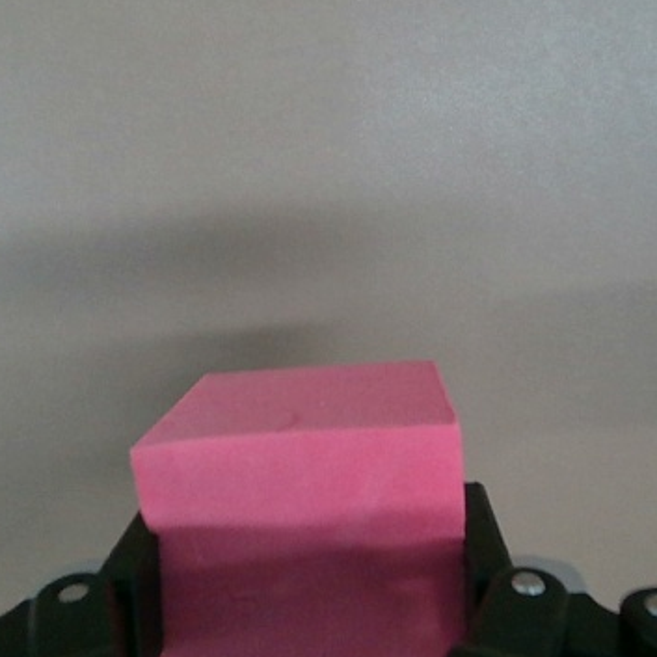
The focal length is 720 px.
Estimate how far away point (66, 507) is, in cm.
33.3
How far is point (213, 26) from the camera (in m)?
0.302
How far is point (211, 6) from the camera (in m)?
0.300
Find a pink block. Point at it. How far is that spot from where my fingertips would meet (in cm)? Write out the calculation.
Where the fingertips would meet: at (320, 510), depth ≈ 16.4 cm
Pink block: at (298, 488), depth ≈ 12.9 cm
Ahead = object depth − fingertip depth = 12.9 − 16.4 = -3.5 cm
Right of the fingertips ≈ -0.2 cm
Down from the fingertips ≈ -1.7 cm
Straight-line distance = √(ahead² + right² + down²) = √((-3.5)² + (-0.2)² + (-1.7)²) = 3.9 cm
